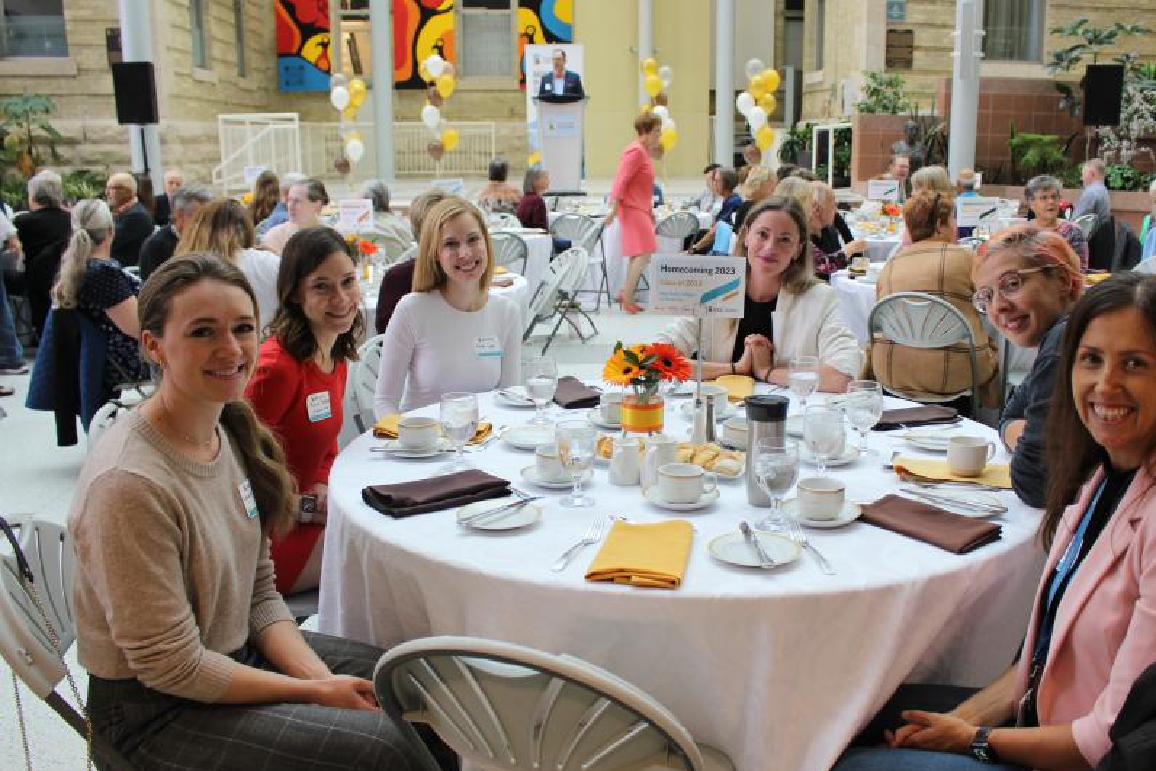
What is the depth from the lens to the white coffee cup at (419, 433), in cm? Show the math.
Edges: (398, 433), (441, 433)
True size parallel to the image plane ≈ 10.1 cm
Size in pixels = 441 - 398 = 43 px
Focal length ≈ 1060 px
Distance from the camera = focal length · true size / size in pixels = 1060 · 10.1 / 43 = 249.0 cm
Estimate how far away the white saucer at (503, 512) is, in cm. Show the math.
Edges: (458, 524), (539, 508)
True size parallel to the image plane ≈ 15.9 cm
Size in pixels = √((539 - 458)² + (524 - 508)²) = 83 px
Distance from the camera = focal length · true size / size in pixels = 1060 · 15.9 / 83 = 203.1 cm
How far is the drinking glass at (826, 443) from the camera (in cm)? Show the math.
Edges: (824, 405), (824, 472)
True size parallel to the image plane ≈ 14.2 cm
Size in pixels = 472 - 405 = 67 px
Distance from the camera = focal length · true size / size in pixels = 1060 · 14.2 / 67 = 224.7 cm
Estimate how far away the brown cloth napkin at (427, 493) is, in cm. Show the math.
Edges: (366, 504), (509, 481)
True size parallel to the image plane ≈ 29.4 cm
Size in pixels = √((509 - 366)² + (504 - 481)²) = 145 px
Distance from the camera = focal length · true size / size in pixels = 1060 · 29.4 / 145 = 214.9 cm
